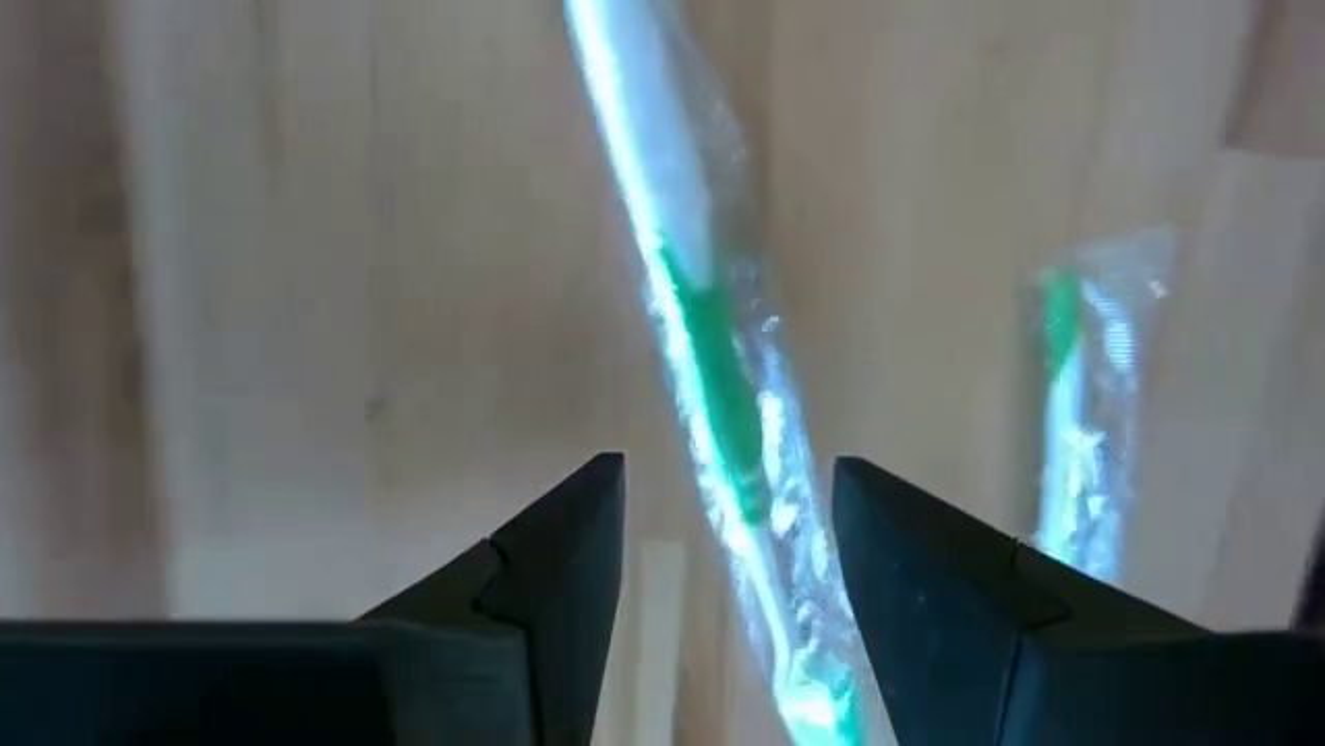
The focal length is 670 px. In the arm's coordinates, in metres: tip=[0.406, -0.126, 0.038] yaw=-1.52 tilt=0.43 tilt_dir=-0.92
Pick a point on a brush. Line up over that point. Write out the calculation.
Brush: at (704, 394)
Going straight down, the gripper lands at: (684, 468)
Error right in the image ~ 0.004 m
Error up in the image ~ 0.014 m
Image right, in the arm's axes = (cos(yaw), sin(yaw)) = (cos(-1.52), sin(-1.52)) = (0.051, -0.999)
Image up, in the arm's axes = (-sin(yaw), cos(yaw)) = (0.999, 0.051)
Move = error right * image right + error up * image up = 0.004 * (0.051, -0.999) + 0.014 * (0.999, 0.051) = (0.014, -0.003) m
Goal = tip + move = (0.406, -0.126) + (0.014, -0.003) = (0.420, -0.129) m
Length of the move = sqrt(0.014**2 + (-0.003)**2) = 0.014 m
Lined up already (within 0.02 m)? 0.014 < 0.02, so yes
